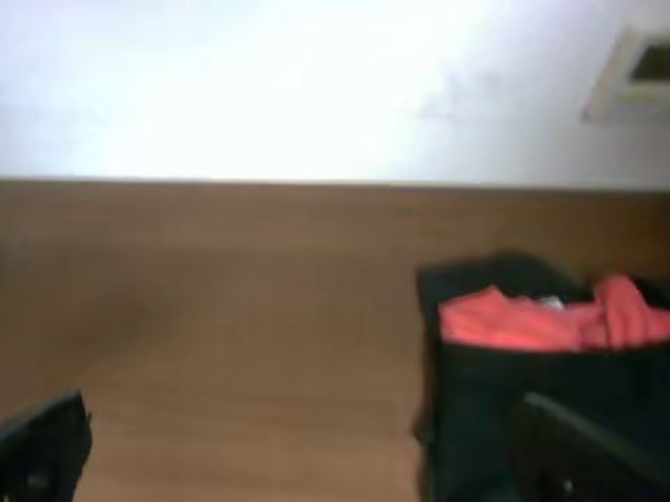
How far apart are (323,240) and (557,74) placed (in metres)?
0.395

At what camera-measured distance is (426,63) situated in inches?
24.46

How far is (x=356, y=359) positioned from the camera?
0.566 meters

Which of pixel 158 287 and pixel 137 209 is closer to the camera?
pixel 158 287

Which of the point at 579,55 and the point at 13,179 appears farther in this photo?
the point at 13,179

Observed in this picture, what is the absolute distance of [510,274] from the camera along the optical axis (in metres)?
0.637

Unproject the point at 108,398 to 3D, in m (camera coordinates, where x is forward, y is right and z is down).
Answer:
(0.519, -0.271, 0.176)

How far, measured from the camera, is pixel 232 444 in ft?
1.619

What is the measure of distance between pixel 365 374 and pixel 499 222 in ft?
1.110

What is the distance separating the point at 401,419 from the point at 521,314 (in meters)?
0.206

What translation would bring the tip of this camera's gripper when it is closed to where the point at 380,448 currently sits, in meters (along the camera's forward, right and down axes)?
(0.404, 0.057, 0.181)

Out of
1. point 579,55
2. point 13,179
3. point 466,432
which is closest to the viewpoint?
point 466,432

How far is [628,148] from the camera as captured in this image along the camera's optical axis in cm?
73.3

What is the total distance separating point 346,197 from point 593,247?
376 millimetres

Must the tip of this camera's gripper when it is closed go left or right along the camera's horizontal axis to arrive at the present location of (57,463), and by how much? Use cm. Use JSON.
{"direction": "left", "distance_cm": 4.3}

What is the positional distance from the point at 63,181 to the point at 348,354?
587mm

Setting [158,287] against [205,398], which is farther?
[158,287]

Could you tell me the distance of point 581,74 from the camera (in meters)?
0.639

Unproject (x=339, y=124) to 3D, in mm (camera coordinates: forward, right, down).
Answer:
(695, 6, -193)

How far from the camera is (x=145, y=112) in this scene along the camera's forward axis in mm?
672

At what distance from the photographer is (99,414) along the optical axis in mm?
506

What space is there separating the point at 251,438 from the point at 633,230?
2.088 feet

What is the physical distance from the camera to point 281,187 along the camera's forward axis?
0.764m

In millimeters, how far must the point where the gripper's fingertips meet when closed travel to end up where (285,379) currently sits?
469

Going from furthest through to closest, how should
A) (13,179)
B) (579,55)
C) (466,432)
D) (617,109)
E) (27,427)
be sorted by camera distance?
(13,179) → (617,109) → (579,55) → (466,432) → (27,427)

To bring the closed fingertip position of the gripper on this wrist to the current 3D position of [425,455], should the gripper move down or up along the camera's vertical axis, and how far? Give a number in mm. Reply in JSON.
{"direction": "down", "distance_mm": 186}

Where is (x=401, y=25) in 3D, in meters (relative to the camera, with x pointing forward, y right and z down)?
(0.583, 0.083, -0.288)
